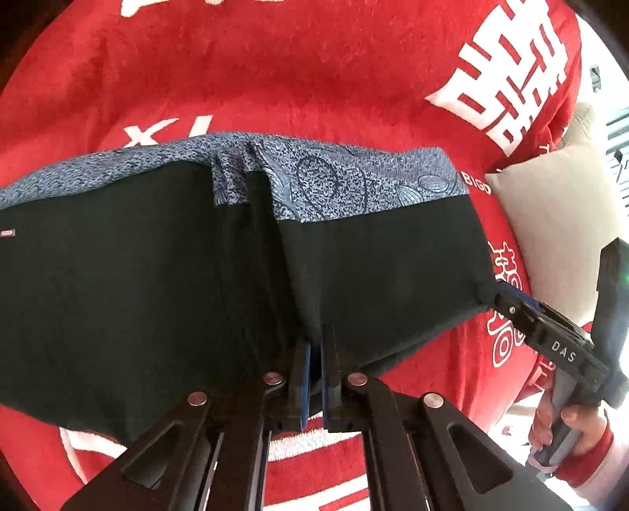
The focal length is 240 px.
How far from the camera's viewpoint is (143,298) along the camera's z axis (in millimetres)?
111

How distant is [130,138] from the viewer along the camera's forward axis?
154mm

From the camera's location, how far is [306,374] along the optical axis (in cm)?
8.3

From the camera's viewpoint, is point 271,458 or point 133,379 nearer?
point 133,379

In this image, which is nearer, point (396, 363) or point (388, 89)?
point (396, 363)

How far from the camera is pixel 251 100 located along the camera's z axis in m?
0.200

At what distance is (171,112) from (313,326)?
24.2cm

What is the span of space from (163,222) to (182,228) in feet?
0.045

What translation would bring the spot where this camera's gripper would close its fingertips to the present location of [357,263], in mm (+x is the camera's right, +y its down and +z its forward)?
(24, -37, 9)

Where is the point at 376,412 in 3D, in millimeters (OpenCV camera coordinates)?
(17, 42, 60)

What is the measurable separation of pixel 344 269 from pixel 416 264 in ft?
0.175

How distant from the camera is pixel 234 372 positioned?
4.54 inches

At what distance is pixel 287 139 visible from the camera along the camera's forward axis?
5.49 inches

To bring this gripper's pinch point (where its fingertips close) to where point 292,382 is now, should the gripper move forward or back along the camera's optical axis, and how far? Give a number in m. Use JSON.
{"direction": "back", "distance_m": 0.053}

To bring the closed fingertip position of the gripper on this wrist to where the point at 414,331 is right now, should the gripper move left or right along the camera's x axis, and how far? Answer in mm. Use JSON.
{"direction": "right", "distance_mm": 62}

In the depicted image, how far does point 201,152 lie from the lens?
5.27 inches

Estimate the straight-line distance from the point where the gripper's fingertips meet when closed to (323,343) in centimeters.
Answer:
2.8

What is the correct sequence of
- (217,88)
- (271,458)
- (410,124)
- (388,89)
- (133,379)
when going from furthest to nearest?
(410,124), (388,89), (217,88), (271,458), (133,379)

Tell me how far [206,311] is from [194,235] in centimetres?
4.5

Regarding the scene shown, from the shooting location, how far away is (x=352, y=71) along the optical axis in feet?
0.617

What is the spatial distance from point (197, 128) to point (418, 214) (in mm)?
206

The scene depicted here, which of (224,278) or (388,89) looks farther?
(388,89)

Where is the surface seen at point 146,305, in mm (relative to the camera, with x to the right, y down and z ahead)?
(-96, 21, 111)

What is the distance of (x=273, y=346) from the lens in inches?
4.71

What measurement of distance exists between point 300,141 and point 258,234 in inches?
2.79

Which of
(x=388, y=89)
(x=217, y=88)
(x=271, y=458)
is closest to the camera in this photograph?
(x=271, y=458)

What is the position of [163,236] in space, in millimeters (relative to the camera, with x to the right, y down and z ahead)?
(-91, -19, 122)
